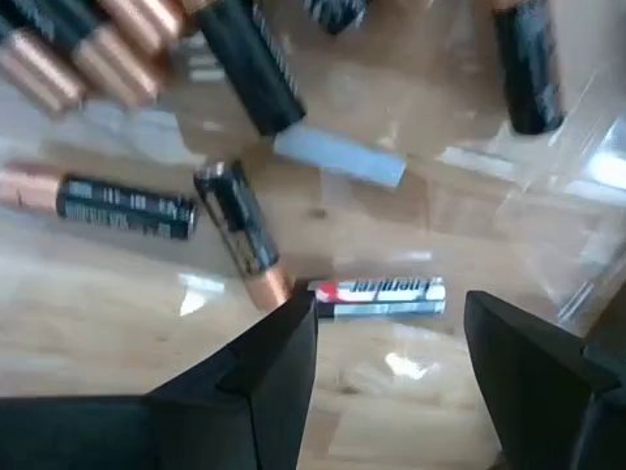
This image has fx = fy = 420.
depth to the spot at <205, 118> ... 12.6 centimetres
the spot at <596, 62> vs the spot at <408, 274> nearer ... The spot at <596, 62>
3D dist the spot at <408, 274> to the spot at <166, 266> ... 8.8 centimetres
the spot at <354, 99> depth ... 12.2 centimetres
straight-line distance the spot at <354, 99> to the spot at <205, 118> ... 4.3 centimetres
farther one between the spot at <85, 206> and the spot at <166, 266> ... The spot at <166, 266>
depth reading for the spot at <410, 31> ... 11.2 centimetres
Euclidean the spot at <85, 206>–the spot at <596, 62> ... 15.6 centimetres
